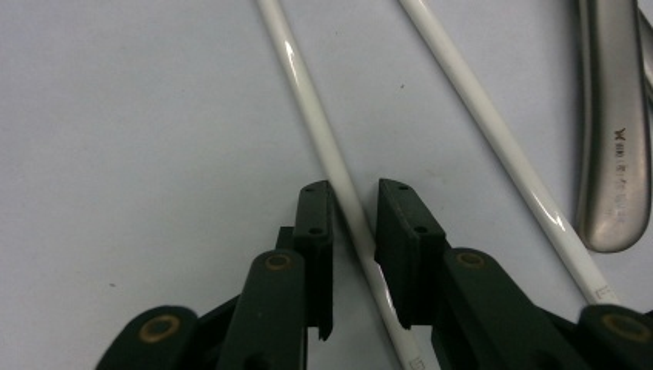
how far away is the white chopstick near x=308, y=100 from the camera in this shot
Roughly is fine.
~104 millimetres
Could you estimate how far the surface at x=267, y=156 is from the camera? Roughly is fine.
~106 millimetres
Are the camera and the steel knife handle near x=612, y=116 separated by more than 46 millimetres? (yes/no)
yes
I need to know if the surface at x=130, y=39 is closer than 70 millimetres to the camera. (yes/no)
no
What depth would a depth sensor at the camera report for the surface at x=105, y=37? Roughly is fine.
~101 millimetres
